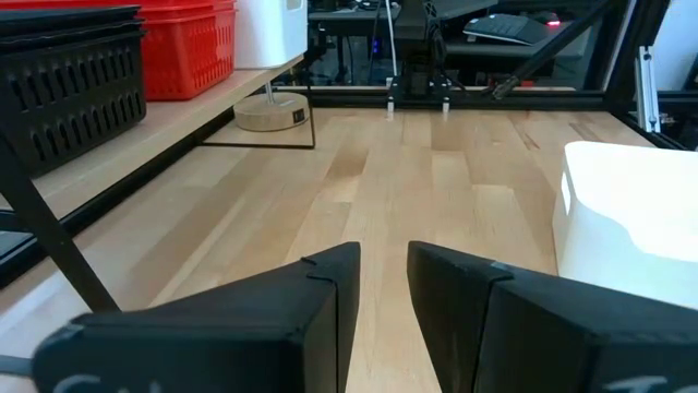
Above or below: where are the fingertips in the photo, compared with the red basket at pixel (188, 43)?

below

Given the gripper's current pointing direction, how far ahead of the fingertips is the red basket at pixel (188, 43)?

approximately 0.217 meters

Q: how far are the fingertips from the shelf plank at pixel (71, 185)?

approximately 0.167 meters

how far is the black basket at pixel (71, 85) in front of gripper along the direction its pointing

approximately 0.096 meters

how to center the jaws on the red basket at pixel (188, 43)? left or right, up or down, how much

0.145 meters to the left, then 0.078 meters up

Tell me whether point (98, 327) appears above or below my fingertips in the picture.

below

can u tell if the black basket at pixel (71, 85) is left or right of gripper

left

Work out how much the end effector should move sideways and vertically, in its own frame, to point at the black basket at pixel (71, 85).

0.158 meters to the left, then 0.049 meters up

